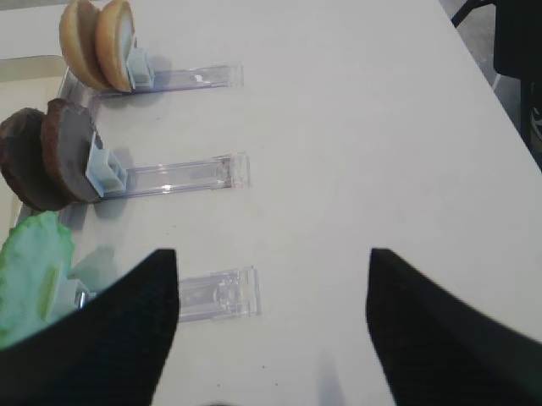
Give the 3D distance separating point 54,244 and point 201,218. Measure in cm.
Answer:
11.9 cm
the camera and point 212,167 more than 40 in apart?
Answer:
No
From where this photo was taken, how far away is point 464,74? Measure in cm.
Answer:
47.4 cm
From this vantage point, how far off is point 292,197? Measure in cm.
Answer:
38.4 cm
